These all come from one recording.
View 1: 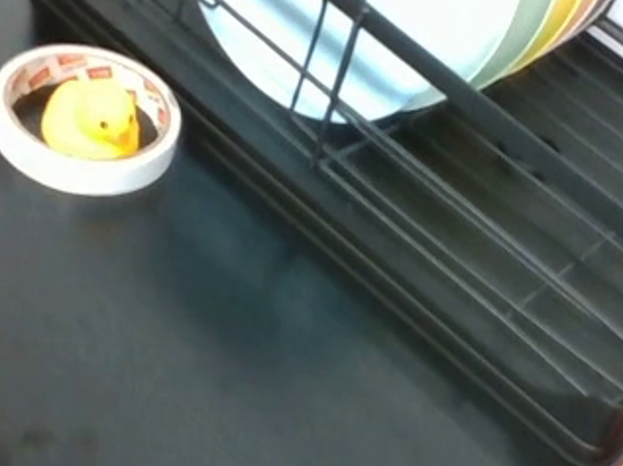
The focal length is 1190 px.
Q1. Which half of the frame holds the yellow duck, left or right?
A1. left

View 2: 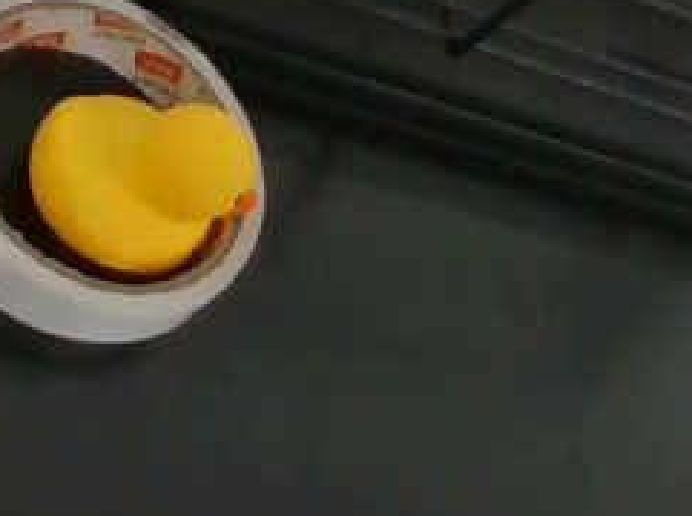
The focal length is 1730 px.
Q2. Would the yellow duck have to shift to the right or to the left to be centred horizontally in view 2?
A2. right

